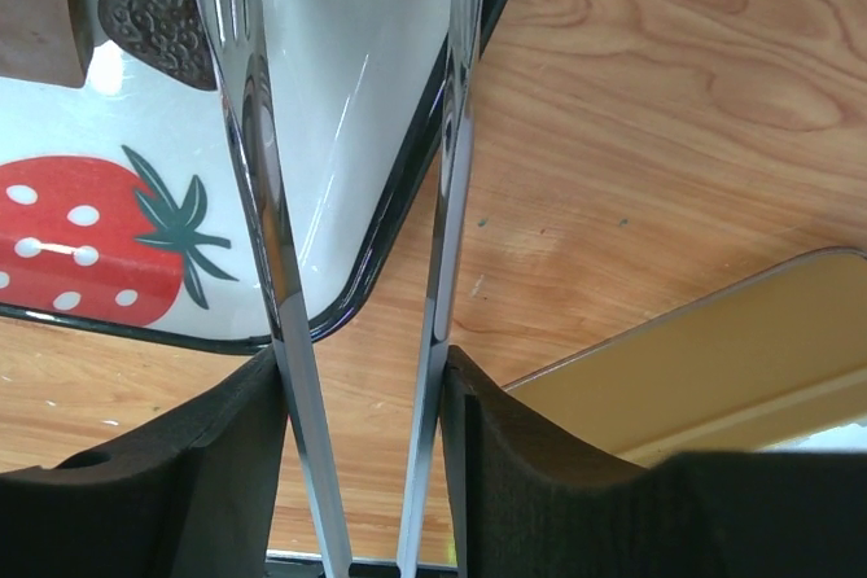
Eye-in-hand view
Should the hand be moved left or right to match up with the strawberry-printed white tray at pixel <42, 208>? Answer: left
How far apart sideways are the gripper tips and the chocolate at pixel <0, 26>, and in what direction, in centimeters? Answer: left 7.1 centimeters
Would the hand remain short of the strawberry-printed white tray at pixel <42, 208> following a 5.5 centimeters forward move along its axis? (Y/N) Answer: N
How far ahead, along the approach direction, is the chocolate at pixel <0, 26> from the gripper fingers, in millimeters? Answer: approximately 29 millimeters
